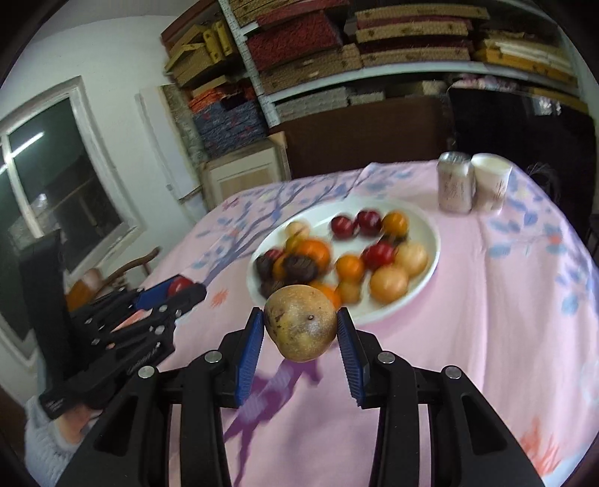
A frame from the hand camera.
The range from the camera to the point at <284, 210> is 51.1 cm.
The point at <327, 112> has a depth from the camera of 98.3 cm.
In the comparison between the point at <259, 66> and the point at <304, 420>, the closer to the camera is the point at <304, 420>.
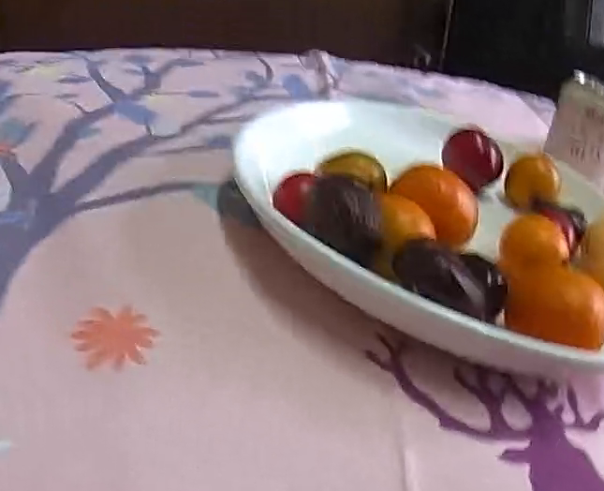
The range from the camera to the point at <51, 331> is 20.4 cm.
The point at <397, 102> has a depth from the camera of 51.6 cm.
In the comparison between the point at <98, 326> and the point at <104, 213>, the closer to the camera is the point at <98, 326>.
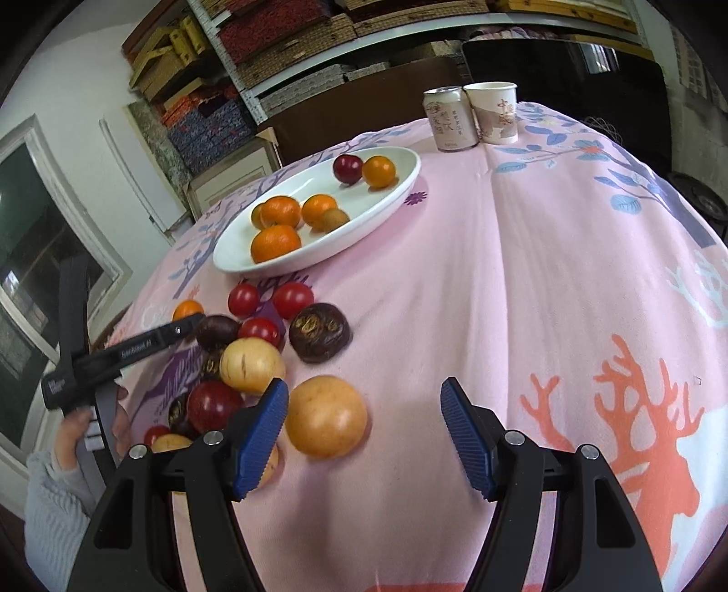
The range from the camera to the point at <258, 469> is 7.6 cm.
The point at <546, 323> has a depth from the camera of 12.8 cm.
In the comparison between the point at <381, 303> and the point at <233, 264>, the closer to the camera is the point at <381, 303>.
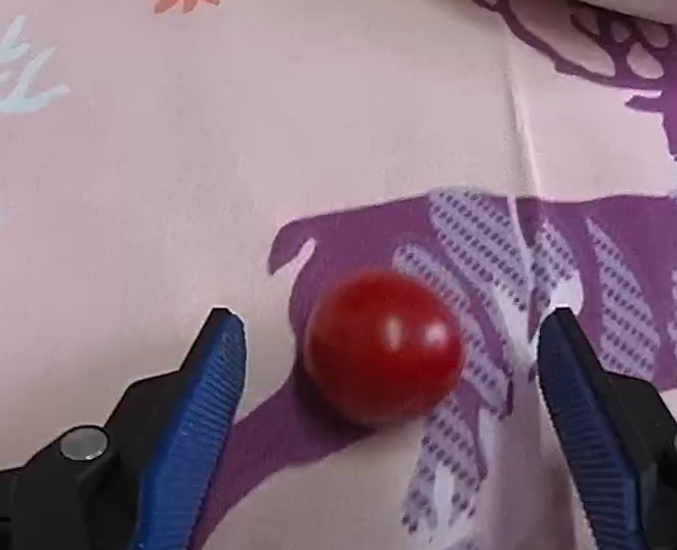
The range from the camera to the point at <134, 161> is 15.4 cm.
The point at <93, 217> has a depth from the camera of 14.5 cm.
